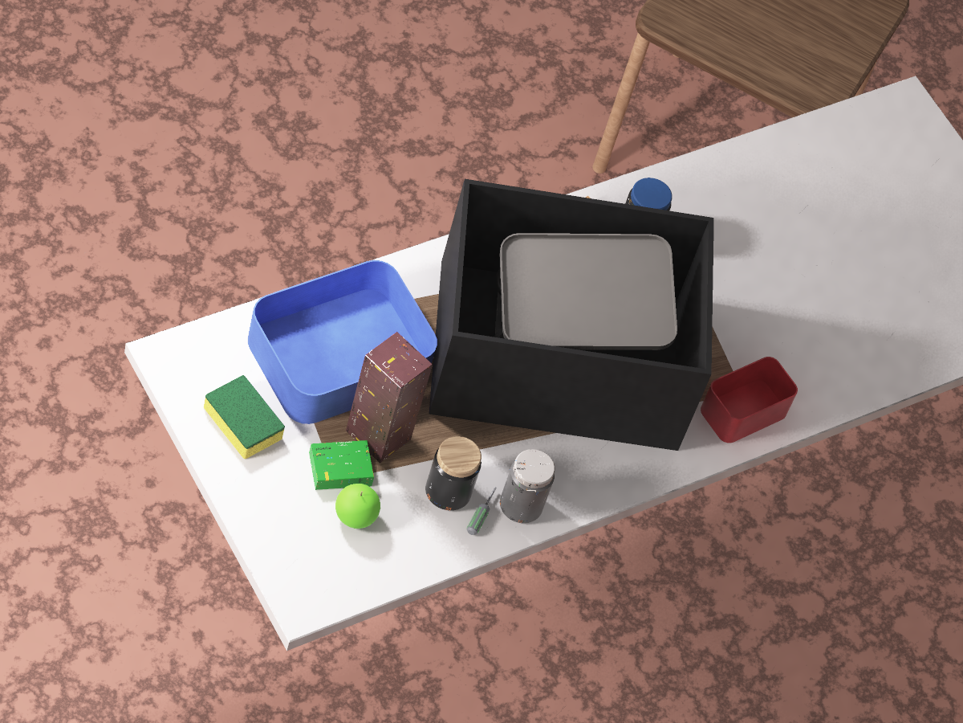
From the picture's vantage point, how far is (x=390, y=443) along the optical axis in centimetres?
444.8

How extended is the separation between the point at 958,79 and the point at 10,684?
2.50 meters

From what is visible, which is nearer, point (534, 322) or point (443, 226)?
point (534, 322)

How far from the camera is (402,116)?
5.96 metres

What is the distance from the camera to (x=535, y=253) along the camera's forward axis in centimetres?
453.6

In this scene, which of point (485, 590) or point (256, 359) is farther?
point (485, 590)

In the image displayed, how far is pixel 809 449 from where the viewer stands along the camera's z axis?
5670mm

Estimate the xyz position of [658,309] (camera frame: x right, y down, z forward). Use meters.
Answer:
(0.274, -0.080, 4.499)

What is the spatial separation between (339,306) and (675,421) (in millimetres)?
568

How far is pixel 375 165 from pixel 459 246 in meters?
1.44

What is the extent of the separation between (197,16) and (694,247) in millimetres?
1742

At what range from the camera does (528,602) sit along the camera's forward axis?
5366 mm

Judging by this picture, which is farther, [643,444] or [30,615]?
[30,615]

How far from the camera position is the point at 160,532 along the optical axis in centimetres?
531.1

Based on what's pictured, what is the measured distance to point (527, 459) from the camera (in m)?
4.39

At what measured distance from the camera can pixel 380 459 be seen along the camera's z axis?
14.659ft

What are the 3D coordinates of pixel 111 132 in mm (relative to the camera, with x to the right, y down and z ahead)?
(-739, -458, 5801)
